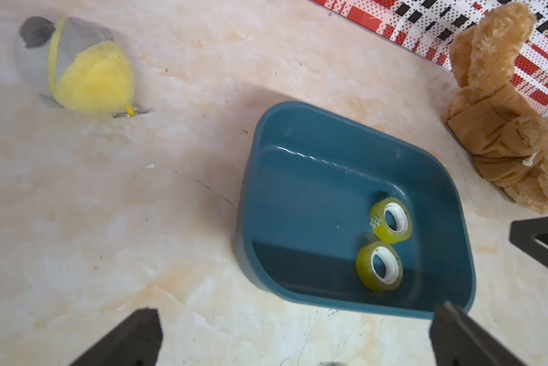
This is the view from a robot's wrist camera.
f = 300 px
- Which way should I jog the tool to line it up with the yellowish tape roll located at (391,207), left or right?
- Right
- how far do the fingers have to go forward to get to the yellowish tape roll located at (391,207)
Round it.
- About 9 in
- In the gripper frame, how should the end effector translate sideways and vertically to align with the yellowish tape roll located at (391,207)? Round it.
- 5 in right, then 5 in down
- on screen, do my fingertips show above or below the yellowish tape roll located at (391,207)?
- Below
